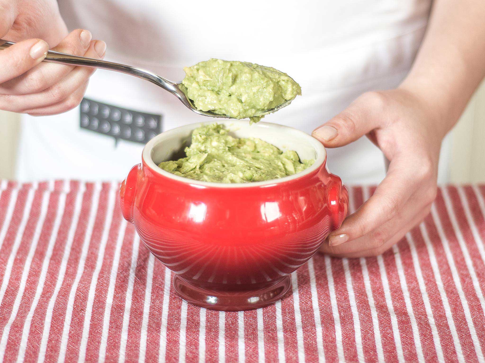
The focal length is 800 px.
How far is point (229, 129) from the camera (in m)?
0.51
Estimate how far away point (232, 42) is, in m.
0.59
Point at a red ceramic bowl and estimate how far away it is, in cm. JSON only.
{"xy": [232, 219], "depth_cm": 42.4}
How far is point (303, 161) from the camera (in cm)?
49.5
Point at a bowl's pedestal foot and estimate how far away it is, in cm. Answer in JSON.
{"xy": [231, 296], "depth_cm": 46.4}
